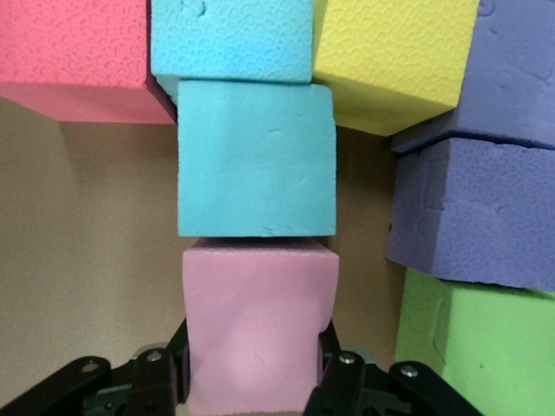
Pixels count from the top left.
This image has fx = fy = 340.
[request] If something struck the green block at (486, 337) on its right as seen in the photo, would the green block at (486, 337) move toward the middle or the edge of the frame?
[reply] the middle
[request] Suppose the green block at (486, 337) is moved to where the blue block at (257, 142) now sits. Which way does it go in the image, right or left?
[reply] left
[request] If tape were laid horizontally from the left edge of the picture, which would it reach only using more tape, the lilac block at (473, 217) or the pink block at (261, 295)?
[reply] the lilac block
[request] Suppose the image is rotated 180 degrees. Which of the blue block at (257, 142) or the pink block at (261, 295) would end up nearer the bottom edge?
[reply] the blue block
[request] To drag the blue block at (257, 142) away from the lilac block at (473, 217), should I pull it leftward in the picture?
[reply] yes
